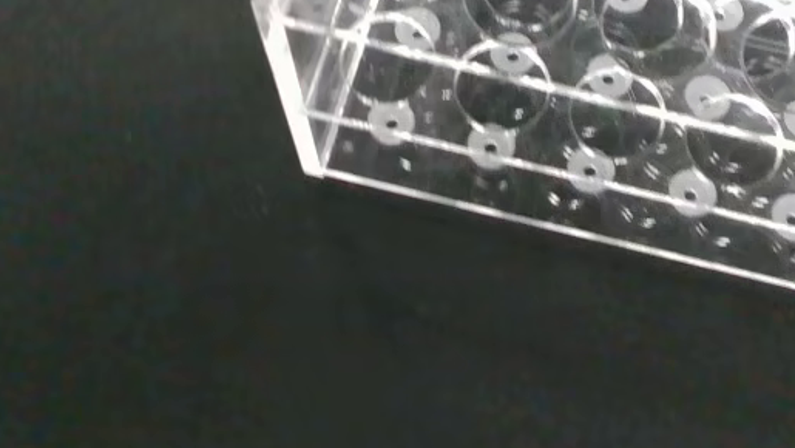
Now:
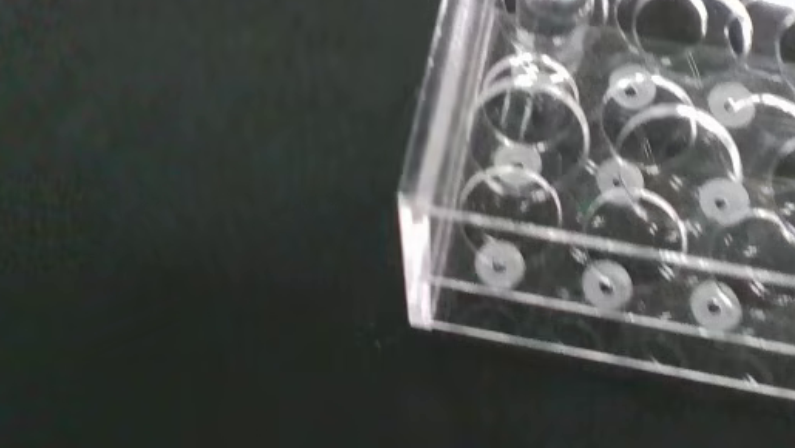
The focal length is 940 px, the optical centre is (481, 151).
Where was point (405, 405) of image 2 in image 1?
[294, 253]
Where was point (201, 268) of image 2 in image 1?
[107, 121]
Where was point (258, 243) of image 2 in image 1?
[163, 101]
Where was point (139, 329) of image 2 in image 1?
[45, 174]
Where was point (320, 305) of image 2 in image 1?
[219, 159]
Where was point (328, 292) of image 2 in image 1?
[227, 149]
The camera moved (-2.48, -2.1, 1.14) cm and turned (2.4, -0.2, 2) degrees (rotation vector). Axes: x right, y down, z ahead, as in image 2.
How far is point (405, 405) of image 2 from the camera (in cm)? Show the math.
Match in image 1: (294, 253)
Lens distortion: small
Corrected for the turn = (294, 253) rotated by (-2.4, 0.2, -2) degrees = (301, 299)
Disparity in y = 299 - 405 = -106 px
Pixels from centre = 299 - 151 = 148 px
Depth = (focal length · move down - pixels from centre · move ahead) / disparity = (940 · (-2.1) - 148 · 1.14) / (-106) = (-1974 - 168.72) / (-106) = -2142.72 / (-106) = 20.2 cm
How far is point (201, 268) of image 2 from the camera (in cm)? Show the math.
Match in image 1: (107, 121)
Lens distortion: small
Corrected for the turn = (107, 121) rotated by (-2.4, 0.2, -2) degrees = (111, 173)
Disparity in y = 173 - 268 = -95 px
Pixels from centre = 173 - 151 = 22 px
Depth = (focal length · move down - pixels from centre · move ahead) / disparity = (940 · (-2.1) - 22 · 1.14) / (-95) = (-1974 - 25.08) / (-95) = -1999.08 / (-95) = 21.0 cm
